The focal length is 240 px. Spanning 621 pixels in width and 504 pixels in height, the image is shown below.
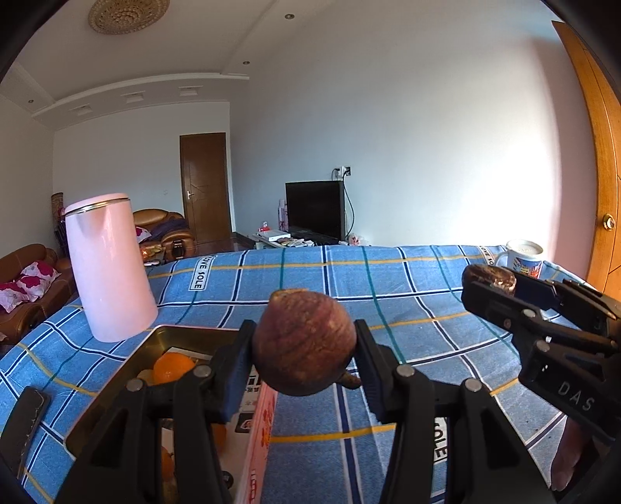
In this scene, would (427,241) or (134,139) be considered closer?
(427,241)

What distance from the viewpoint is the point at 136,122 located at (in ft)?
9.029

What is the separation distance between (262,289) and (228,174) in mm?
4274

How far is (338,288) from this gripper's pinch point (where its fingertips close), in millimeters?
268

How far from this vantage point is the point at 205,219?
159.17 inches

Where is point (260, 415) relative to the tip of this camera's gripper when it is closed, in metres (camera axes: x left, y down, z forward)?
(0.031, 0.072, 0.011)

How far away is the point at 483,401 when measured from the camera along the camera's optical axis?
5.1 cm

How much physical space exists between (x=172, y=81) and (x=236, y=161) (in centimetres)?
186.9

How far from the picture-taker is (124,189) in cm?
296.6

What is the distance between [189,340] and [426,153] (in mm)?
1427

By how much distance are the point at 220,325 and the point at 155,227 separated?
3.410 meters

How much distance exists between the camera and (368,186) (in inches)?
61.97

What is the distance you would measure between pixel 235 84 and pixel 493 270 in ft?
13.921

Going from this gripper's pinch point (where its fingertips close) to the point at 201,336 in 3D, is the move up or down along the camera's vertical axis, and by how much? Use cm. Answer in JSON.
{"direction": "down", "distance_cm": 4.5}

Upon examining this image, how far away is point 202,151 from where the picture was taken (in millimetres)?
3660

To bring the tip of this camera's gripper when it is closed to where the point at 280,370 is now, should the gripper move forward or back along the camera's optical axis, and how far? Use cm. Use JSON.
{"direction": "back", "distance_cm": 4.7}

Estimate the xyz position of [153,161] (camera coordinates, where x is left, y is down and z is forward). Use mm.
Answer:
(2560, -1775, 3163)

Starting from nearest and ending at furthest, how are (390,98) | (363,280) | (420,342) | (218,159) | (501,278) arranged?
(501,278)
(420,342)
(363,280)
(390,98)
(218,159)

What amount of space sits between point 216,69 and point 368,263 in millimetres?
3709

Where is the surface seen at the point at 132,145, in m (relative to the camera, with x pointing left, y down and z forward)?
(2.903, -2.032, 2.842)

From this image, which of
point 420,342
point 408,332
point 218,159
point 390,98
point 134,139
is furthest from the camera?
point 218,159

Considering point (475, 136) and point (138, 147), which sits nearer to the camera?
point (475, 136)

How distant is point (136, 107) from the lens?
2617 mm

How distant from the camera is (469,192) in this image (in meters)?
0.987

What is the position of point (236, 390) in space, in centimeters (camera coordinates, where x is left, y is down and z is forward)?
(2.5, 4.5, 7.5)

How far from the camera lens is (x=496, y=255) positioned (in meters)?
0.420
